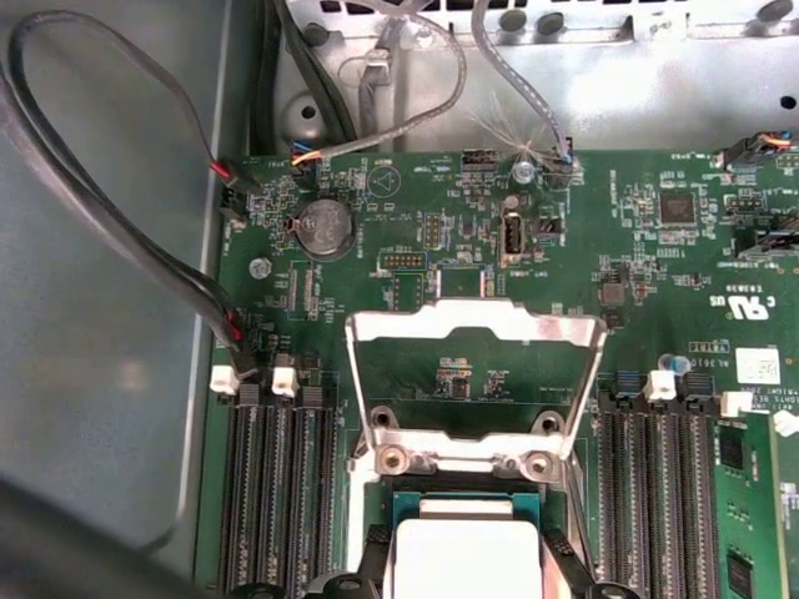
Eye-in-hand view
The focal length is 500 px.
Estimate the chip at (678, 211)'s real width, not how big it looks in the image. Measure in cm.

1.1 centimetres

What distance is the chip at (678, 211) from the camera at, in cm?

16.8 centimetres

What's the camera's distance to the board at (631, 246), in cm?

16.9 centimetres

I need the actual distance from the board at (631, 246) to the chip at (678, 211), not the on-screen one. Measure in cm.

2.0 centimetres

